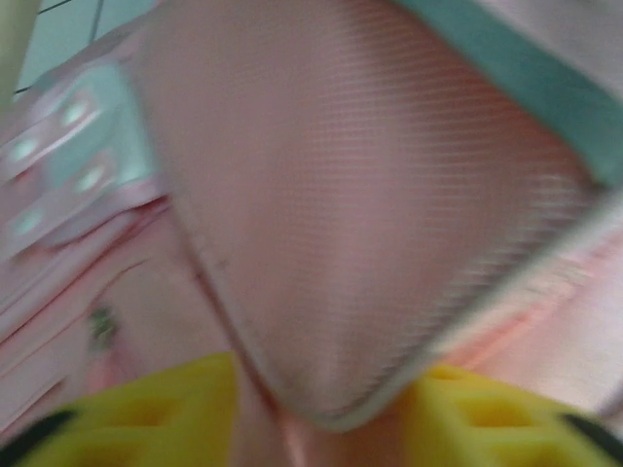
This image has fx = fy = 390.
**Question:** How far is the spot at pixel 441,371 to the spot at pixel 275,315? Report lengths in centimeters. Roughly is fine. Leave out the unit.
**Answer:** 4

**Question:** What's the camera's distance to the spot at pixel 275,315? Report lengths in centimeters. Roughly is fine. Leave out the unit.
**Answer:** 10

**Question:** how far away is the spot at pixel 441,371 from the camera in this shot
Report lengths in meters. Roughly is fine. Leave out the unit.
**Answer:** 0.08

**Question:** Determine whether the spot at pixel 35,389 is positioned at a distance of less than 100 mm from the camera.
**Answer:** Nope.

